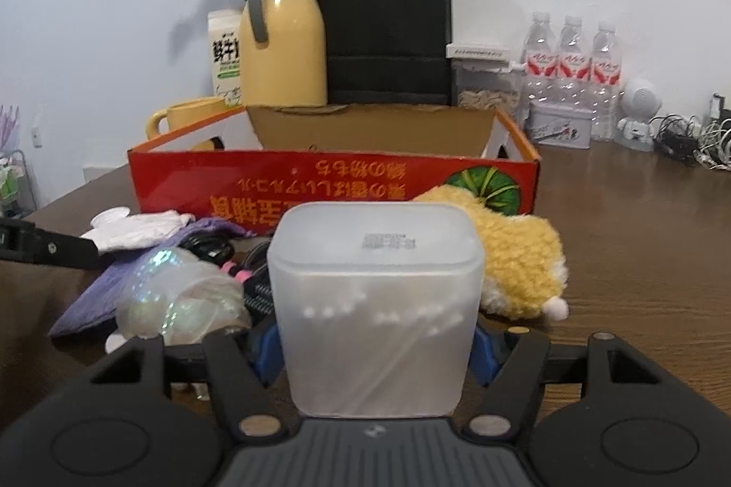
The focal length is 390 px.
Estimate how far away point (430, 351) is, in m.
0.100
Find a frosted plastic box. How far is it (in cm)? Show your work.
Pixel: (377, 286)
Opposite edges: (276, 310), (477, 310)
Span in the image = 477 - 276 = 201 px
Real span ≈ 5.2 cm
Depth = focal length × real span / span in the image = 390 × 5.2 / 201 = 10.1 cm
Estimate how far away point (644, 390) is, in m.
0.056
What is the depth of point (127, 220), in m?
0.283
